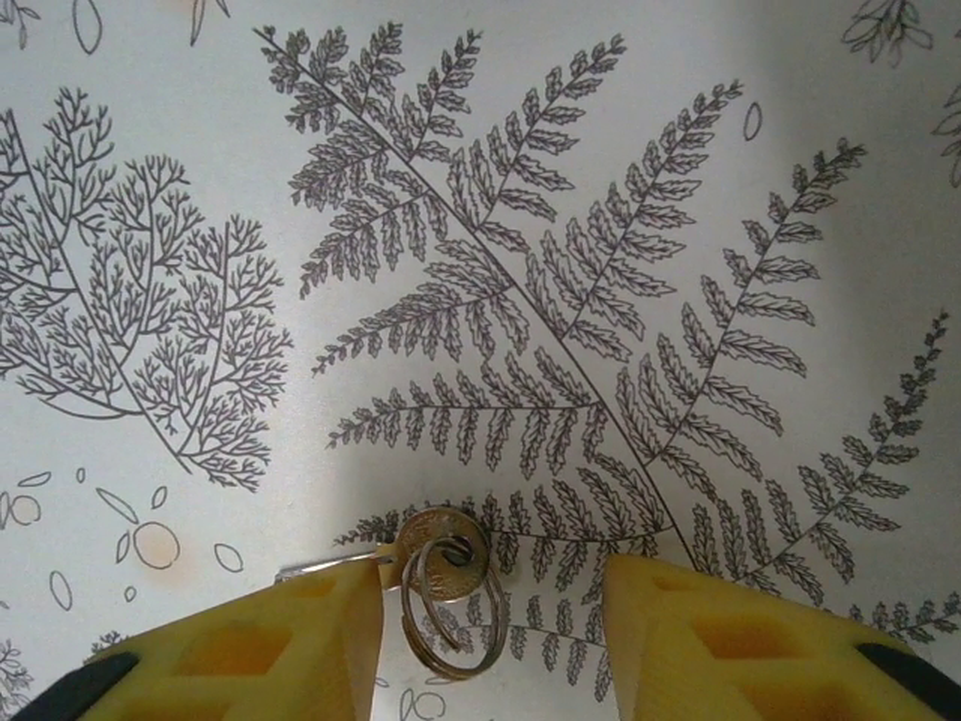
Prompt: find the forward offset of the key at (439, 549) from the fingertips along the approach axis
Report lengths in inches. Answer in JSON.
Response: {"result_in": 0.3}

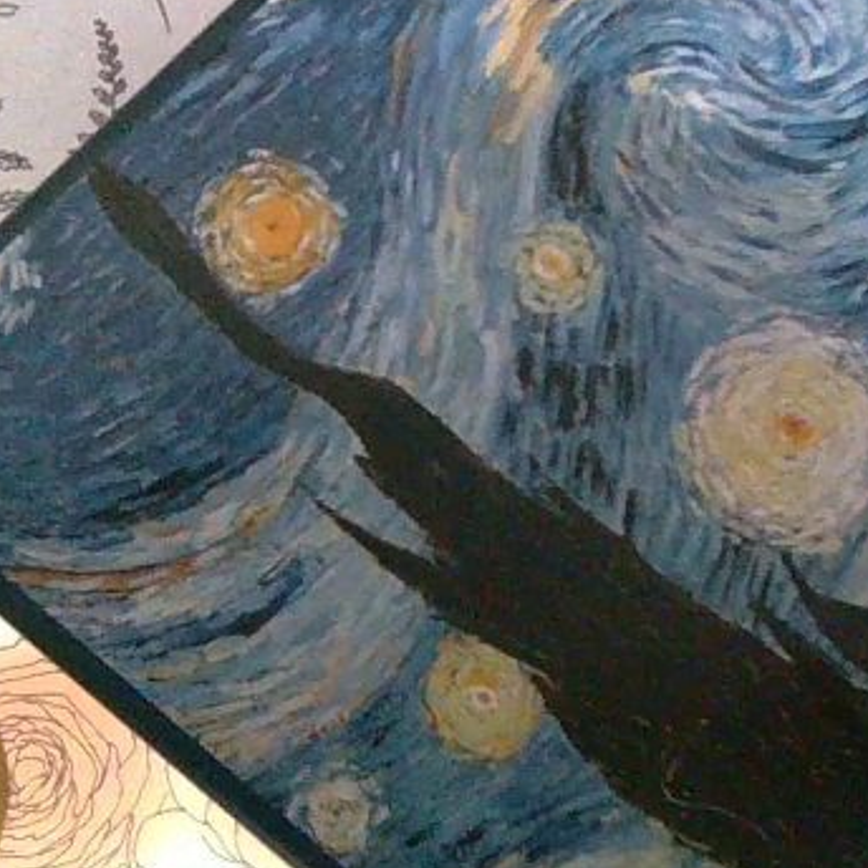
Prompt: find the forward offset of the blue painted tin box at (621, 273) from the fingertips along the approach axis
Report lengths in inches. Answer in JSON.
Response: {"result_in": 0.8}

